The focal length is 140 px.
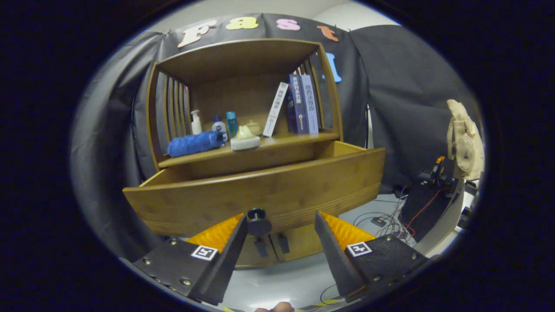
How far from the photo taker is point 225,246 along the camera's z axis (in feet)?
0.253

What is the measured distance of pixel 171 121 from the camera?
1.195 ft

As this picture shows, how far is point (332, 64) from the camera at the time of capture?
2.319 ft

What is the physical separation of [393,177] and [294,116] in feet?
3.709

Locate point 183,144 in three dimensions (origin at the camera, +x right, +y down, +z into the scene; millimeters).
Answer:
(-282, -56, 337)

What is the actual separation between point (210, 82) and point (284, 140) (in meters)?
0.549

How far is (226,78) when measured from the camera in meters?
0.549

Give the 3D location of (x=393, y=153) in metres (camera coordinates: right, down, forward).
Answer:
(0.924, -0.081, 0.899)

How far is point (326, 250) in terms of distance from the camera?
89mm

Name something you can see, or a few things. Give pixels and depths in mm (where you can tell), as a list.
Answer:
- countertop (299,139): 369 mm
- beige bag (464,138)
- blue rolled cloth (195,143): 347 mm

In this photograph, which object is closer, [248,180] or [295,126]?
[248,180]

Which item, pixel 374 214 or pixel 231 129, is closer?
pixel 231 129

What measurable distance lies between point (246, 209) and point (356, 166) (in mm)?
205

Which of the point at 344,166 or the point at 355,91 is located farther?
the point at 355,91

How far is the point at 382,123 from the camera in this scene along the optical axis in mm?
885

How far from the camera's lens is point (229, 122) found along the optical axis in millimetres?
543

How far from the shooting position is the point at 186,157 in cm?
32.6

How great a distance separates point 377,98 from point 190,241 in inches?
50.64
